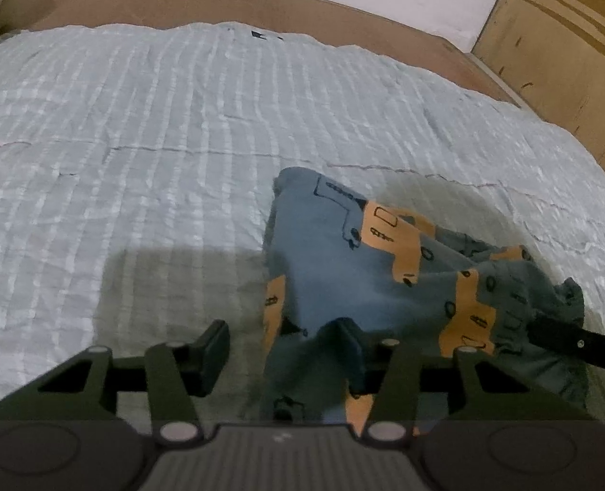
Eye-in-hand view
### How far away does the spot at (x=447, y=284) sit from the point where this was shot? Use inches.
7.2in

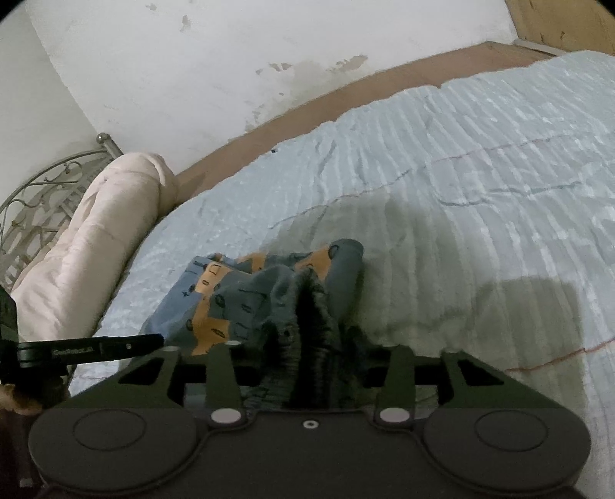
### How far away does the spot at (x=181, y=40) sit from the point where this was shot? Use inches.
37.8in

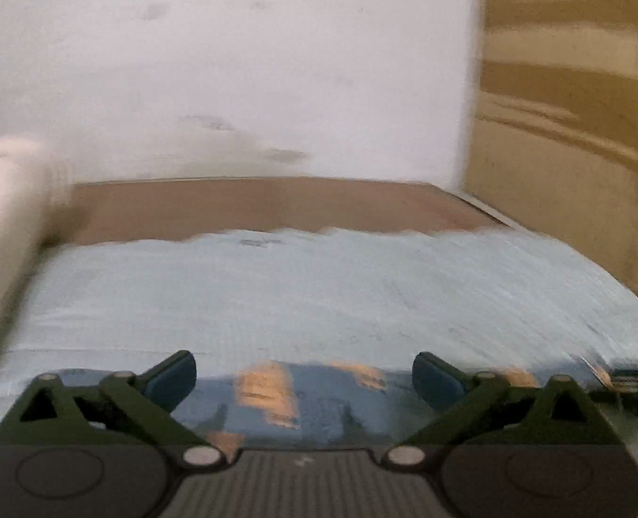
### How far away does the spot at (x=344, y=313) sit from the point where this was shot? Use inches.
18.1in

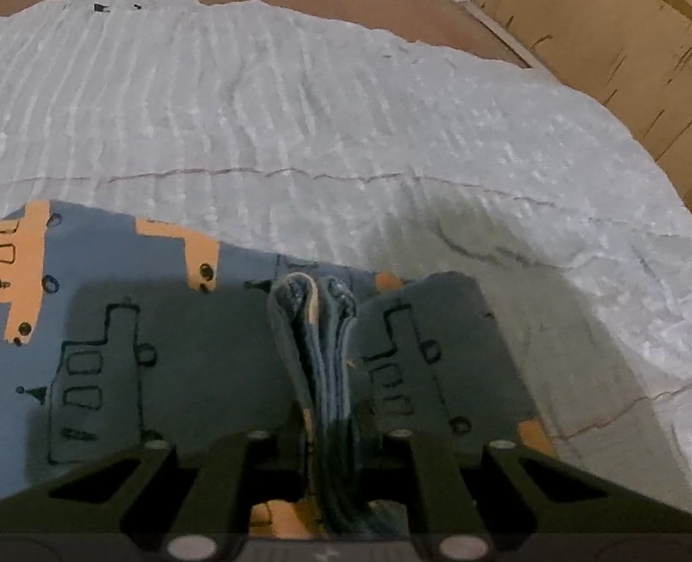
### How far away does the spot at (x=390, y=279) sit from the point where this was shot? Use inches.
10.1in

